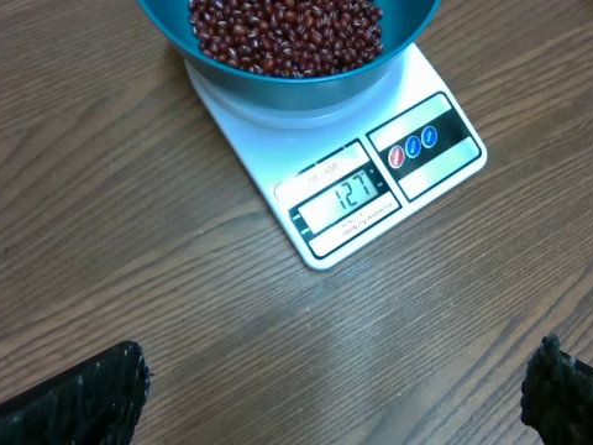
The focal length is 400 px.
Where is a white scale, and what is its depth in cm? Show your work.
Pixel: (351, 162)
Opposite edges: (249, 172), (426, 59)
Apparent size = sqrt((426 - 249)**2 + (172 - 59)**2) = 210 px
Actual size ~ 15.0 cm
Distance = focal length * actual size / apparent size = 400 * 15.0 / 210 = 28.6 cm
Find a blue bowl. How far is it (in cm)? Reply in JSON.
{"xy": [294, 94], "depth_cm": 20.5}
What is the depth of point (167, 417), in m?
0.24
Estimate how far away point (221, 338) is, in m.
0.25
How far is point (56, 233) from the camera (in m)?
0.26
